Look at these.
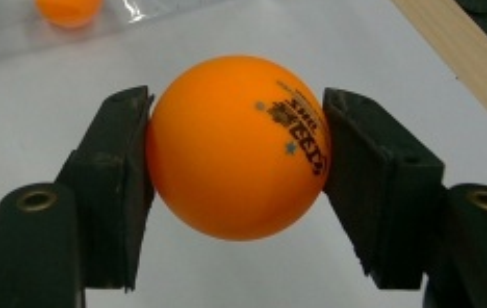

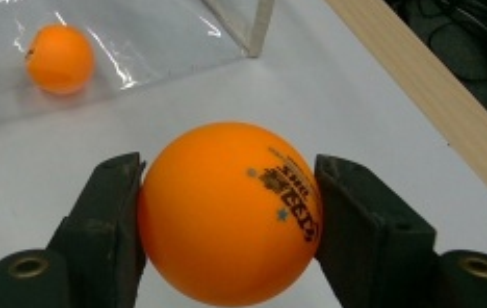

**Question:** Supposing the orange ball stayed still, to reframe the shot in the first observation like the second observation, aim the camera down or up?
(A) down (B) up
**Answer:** B

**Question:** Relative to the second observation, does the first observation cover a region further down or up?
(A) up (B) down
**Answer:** B

